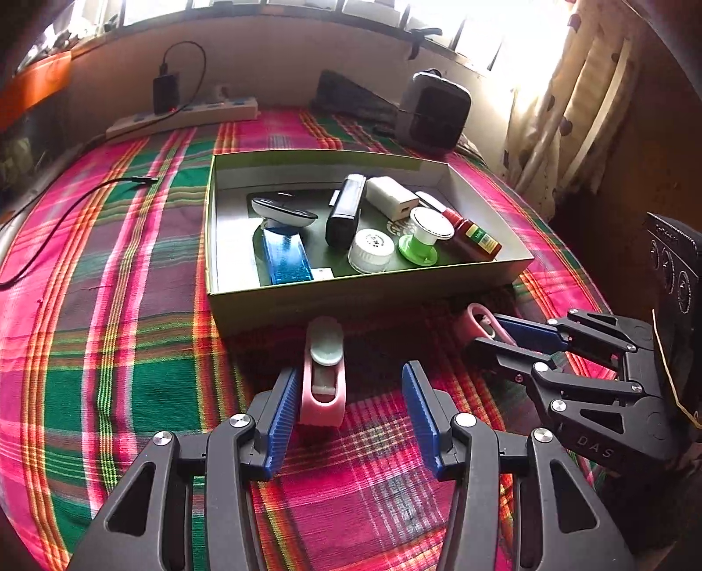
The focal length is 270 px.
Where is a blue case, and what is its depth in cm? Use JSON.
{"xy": [288, 266], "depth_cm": 14.5}
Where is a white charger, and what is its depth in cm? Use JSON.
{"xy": [386, 193], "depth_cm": 21.2}
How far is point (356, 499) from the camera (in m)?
0.096
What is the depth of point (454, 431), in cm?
7.3
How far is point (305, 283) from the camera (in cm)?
11.6
